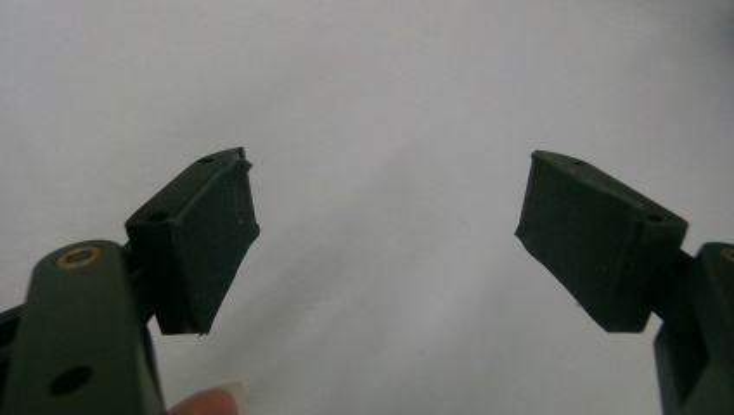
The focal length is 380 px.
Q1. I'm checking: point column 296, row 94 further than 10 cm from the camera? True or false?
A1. true

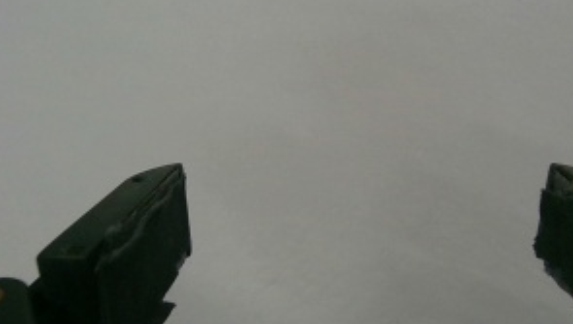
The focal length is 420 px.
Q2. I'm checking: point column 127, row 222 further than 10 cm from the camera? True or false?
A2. false

